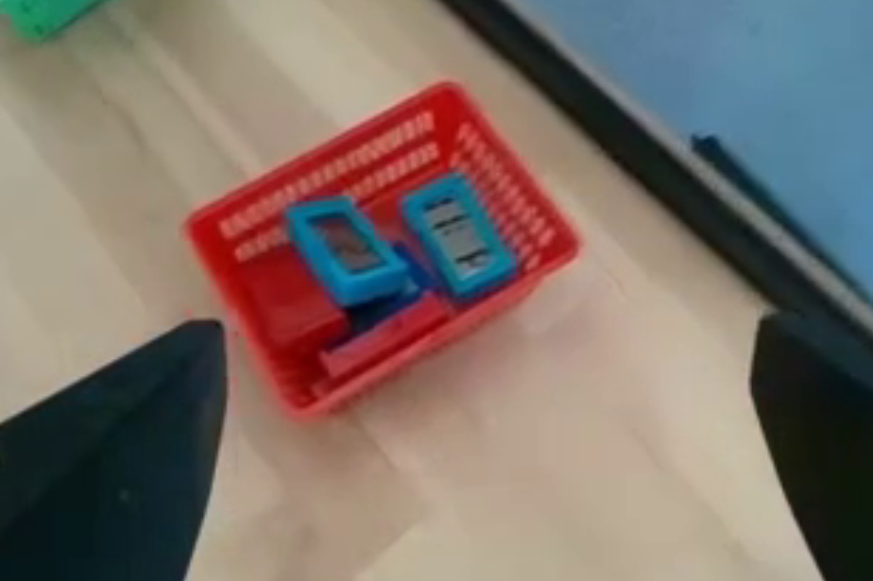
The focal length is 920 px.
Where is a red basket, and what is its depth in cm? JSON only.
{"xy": [429, 137], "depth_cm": 47.5}
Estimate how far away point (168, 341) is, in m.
0.099
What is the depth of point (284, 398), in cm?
38.5
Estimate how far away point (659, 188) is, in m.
0.484
